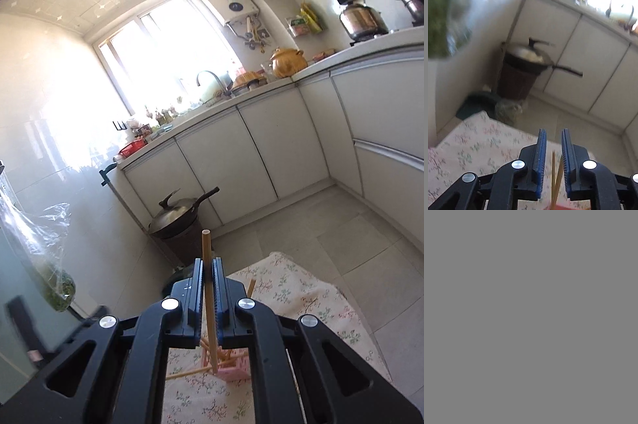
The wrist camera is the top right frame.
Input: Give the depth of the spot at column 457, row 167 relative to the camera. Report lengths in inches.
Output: roughly 14.3 inches
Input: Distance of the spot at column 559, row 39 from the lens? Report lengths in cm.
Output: roughly 103.9 centimeters
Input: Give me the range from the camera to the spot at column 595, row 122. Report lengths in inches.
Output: roughly 51.9 inches
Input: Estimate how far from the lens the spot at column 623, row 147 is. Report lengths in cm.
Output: roughly 119.0 centimeters
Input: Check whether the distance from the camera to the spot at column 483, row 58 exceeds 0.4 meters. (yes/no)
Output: yes
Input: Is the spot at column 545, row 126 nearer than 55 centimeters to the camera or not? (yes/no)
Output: no
